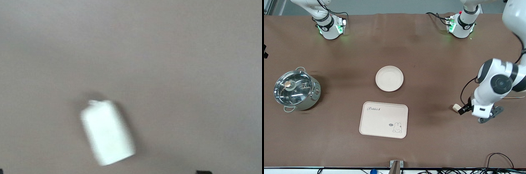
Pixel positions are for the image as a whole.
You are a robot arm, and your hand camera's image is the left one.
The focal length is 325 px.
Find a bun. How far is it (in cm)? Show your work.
Position in the image: (109, 132)
Edge pixels: (96, 100), (119, 161)
Apparent span = sqrt((119 - 96)^2 + (161 - 100)^2) = 65 px
Real span: about 7.5 cm
Depth = focal length * real span / apparent span = 325 * 7.5 / 65 = 37.5 cm
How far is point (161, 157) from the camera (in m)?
0.368
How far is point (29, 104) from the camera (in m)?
0.374
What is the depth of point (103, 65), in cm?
36.3
